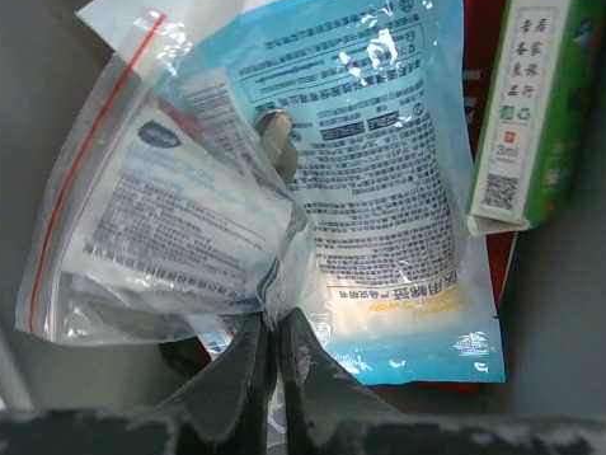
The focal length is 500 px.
Prompt: I'd like the distance from the camera to the point at (395, 154). Round it.
Response: About 14 cm.

Prompt: Where along the depth axis is the point at (70, 52), counting from the camera? Round it.
Response: About 15 cm.

Prompt: Has the point at (430, 192) got more than 30 cm of space between it and the camera?
Response: No.

Prompt: Distance of the point at (240, 108) from the lens? Round it.
Response: About 14 cm.

